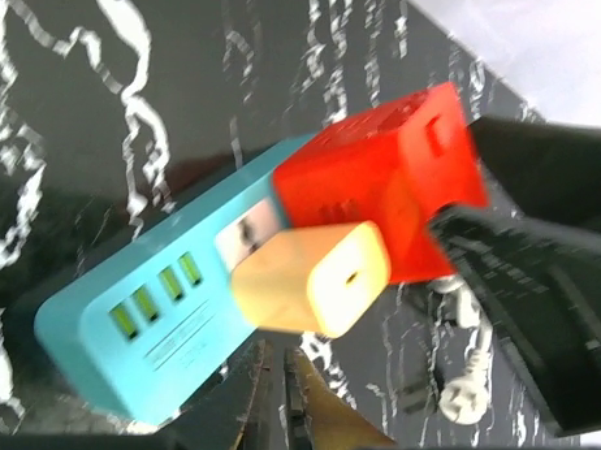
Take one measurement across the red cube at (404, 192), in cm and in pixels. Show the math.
Real span ≈ 7.5 cm
Edge pixels: (301, 227), (478, 168)
Apparent span = √((478 - 301)² + (227 - 168)²) = 187 px
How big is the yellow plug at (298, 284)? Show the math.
Real span ≈ 5.9 cm
Edge pixels: (233, 290), (389, 276)
Apparent span = √((389 - 233)² + (290 - 276)²) = 157 px
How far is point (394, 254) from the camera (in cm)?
19.1
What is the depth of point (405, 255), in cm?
18.9
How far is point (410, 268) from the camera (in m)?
0.19
